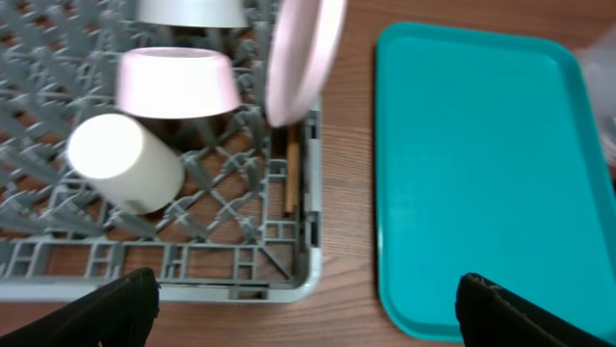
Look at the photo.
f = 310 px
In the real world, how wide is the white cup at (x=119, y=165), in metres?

0.064

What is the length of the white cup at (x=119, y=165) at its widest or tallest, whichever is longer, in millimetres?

101

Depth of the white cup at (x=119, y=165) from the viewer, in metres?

0.241

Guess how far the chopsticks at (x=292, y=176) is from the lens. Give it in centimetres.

34.2

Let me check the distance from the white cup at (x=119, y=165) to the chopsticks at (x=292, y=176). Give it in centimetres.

16.4

